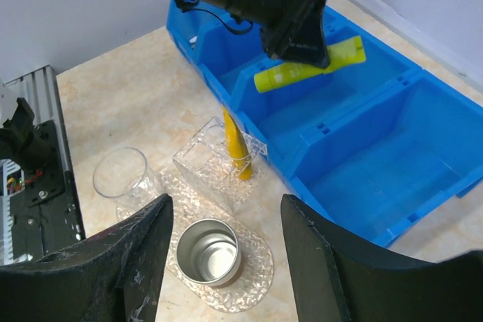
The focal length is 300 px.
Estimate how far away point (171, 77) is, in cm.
65.7
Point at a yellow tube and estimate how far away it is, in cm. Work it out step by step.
Position in the image: (347, 54)
Opposite edges: (255, 83), (363, 48)
Size in pixels = √((363 − 255)² + (83 − 48)²) = 114 px
Physical size ≈ 14.3 cm
Depth = focal length × physical size ÷ size in pixels = 300 × 14.3 ÷ 114 = 37.6 cm
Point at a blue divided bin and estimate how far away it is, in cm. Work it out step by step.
Position in the image: (385, 144)
Opposite edges: (281, 178), (373, 36)
Size in pixels = √((373 − 281)² + (178 − 36)²) = 169 px
Physical size ≈ 26.0 cm
Depth = focal length × physical size ÷ size in pixels = 300 × 26.0 ÷ 169 = 46.2 cm
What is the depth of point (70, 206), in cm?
52.3
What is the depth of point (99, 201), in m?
0.52
